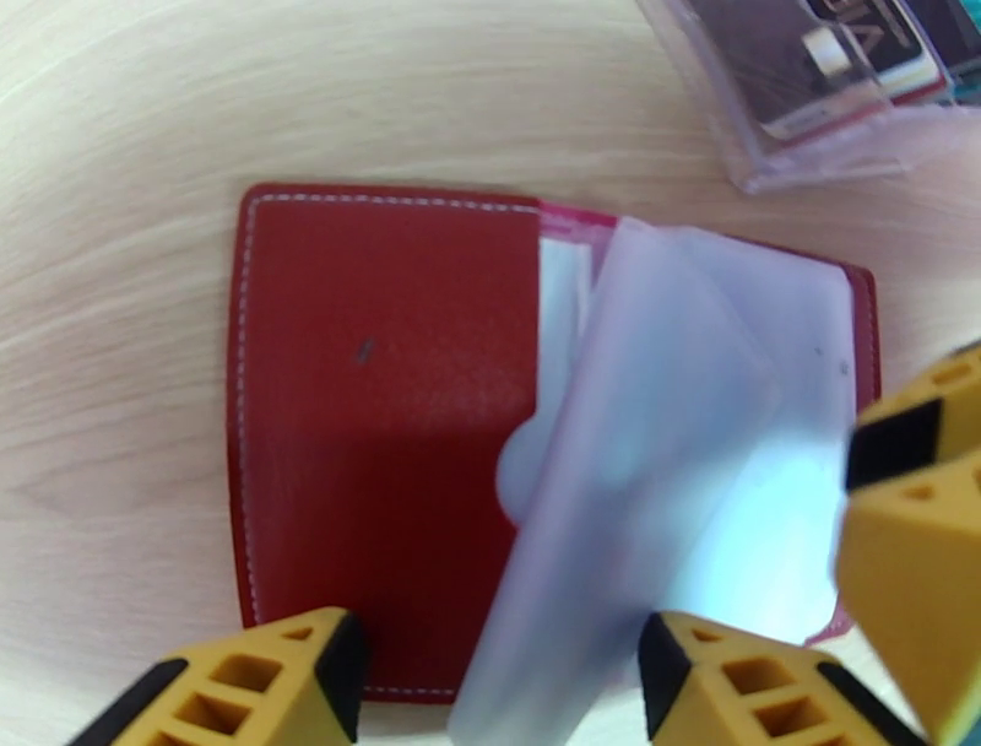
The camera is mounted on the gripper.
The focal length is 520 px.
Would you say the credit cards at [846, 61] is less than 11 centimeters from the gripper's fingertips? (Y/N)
N
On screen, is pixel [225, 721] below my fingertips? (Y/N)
Y
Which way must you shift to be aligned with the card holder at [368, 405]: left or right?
left
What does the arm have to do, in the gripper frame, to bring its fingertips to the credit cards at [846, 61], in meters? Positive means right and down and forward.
[0.079, -0.115, 0.044]
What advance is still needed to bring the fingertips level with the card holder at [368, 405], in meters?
0.024
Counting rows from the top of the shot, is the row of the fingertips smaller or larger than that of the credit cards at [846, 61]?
larger
